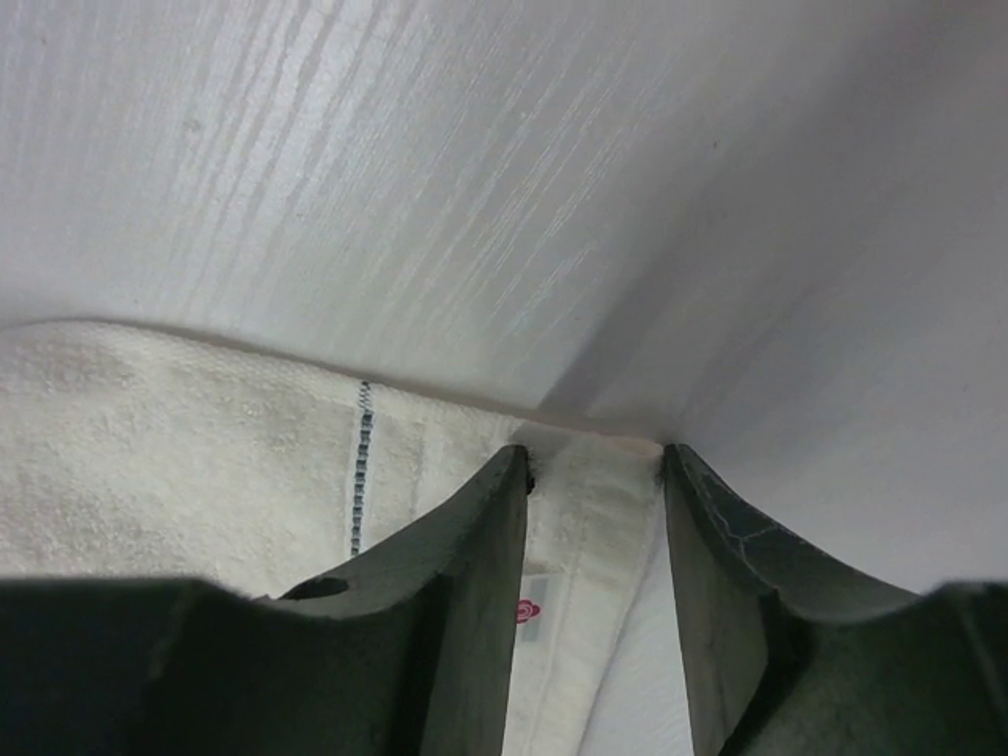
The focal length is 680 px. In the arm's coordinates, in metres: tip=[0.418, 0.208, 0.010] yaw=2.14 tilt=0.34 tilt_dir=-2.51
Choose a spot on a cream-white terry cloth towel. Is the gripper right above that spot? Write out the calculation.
Cream-white terry cloth towel: pixel (151, 452)
Spot straight below the gripper: (594, 448)
Offset right in the picture ~ -0.103 m
Offset up in the picture ~ -0.003 m
Picture right, in the arm's axes = (cos(yaw), sin(yaw)) = (cos(2.14), sin(2.14)) = (-0.539, 0.842)
Picture up, in the arm's axes = (-sin(yaw), cos(yaw)) = (-0.842, -0.539)
Move = offset right * picture right + offset up * picture up = -0.103 * (-0.539, 0.842) + (-0.003) * (-0.842, -0.539) = (0.058, -0.085) m
New position = tip + move = (0.418, 0.208) + (0.058, -0.085) = (0.476, 0.123) m
Distance to move = sqrt(0.058**2 + (-0.085)**2) = 0.103 m
Lined up (within 0.02 m)? 0.103 >= 0.02, so no
